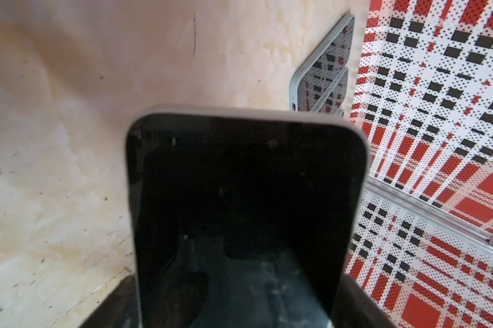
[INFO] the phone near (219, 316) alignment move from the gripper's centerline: 0.2 inches left / 0.1 inches down
